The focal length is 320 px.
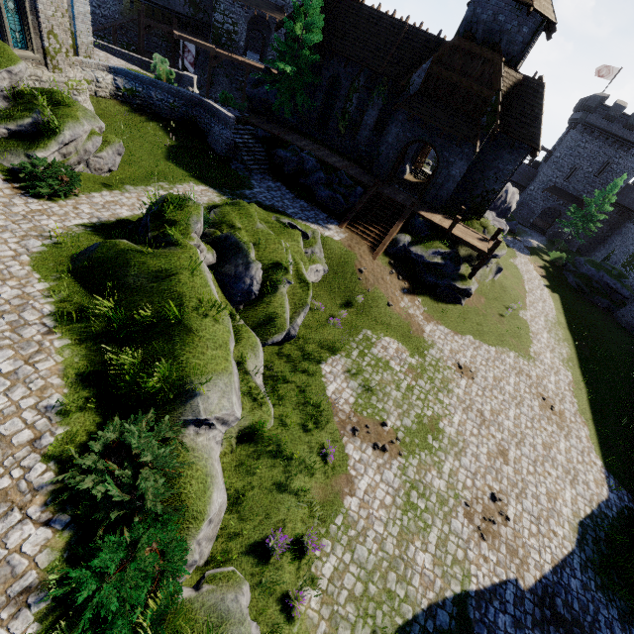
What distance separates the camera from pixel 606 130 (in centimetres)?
4169

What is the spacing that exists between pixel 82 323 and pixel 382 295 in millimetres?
14864

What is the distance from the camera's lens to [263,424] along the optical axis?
422 inches

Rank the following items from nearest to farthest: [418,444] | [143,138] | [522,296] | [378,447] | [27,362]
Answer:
1. [27,362]
2. [378,447]
3. [418,444]
4. [143,138]
5. [522,296]

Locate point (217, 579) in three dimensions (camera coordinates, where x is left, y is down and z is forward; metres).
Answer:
(2.11, 5.56, 6.73)

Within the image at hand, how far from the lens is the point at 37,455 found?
6.45 metres

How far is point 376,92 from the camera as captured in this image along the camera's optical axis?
80.1ft

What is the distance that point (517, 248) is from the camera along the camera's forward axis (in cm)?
3959

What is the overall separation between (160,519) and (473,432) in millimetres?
13183

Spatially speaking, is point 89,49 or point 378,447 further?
point 89,49

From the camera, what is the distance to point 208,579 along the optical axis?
671 cm

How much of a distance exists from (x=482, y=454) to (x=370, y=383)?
568 cm

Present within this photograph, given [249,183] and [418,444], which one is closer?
[418,444]

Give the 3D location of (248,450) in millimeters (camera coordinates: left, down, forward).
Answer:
(2196, 4249, 10109)

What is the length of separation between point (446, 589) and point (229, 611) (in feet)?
23.2

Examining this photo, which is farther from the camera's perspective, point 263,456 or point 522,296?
point 522,296

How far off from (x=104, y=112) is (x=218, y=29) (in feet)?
79.2

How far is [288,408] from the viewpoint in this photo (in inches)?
474

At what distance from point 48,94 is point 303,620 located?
71.2 ft

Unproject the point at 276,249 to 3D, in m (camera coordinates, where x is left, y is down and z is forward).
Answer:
(1.92, -3.24, 15.16)

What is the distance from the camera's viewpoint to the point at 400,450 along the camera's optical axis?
1260 centimetres

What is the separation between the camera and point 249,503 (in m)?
8.72

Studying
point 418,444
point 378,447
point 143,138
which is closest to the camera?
point 378,447
